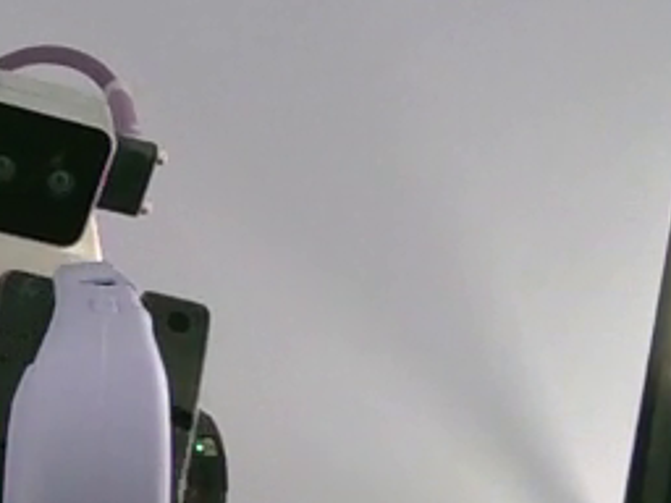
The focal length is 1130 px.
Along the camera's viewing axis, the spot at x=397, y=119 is 84.3 centimetres out.
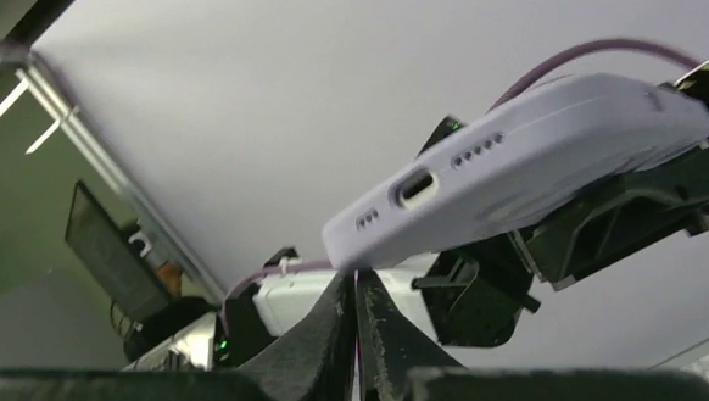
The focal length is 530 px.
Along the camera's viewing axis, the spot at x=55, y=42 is 82.8 centimetres out.
